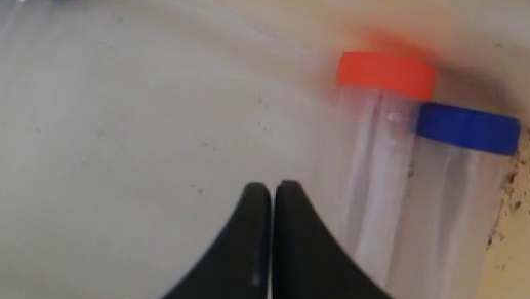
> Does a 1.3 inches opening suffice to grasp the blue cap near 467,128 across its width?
Yes.
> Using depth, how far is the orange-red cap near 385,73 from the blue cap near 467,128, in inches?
About 1.3 inches.
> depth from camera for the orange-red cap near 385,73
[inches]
About 7.0 inches.
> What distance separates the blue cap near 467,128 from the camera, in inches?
About 6.9 inches.
